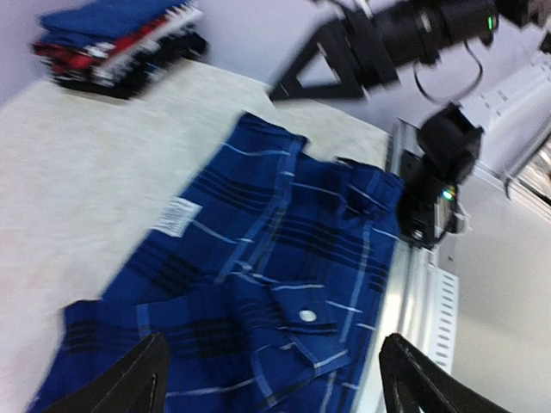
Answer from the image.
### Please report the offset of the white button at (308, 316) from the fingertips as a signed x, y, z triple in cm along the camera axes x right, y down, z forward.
(3.1, 5.0, 15.7)

